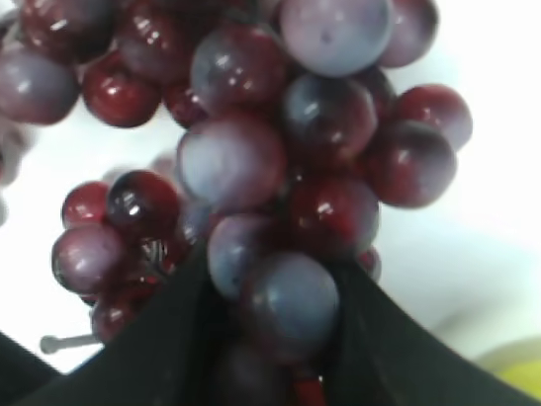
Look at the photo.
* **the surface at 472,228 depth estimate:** 5.9 inches
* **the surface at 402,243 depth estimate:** 6.1 inches
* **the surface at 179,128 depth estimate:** 5.7 inches
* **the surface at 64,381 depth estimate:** 2.7 inches
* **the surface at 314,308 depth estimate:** 3.4 inches
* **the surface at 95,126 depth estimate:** 5.8 inches
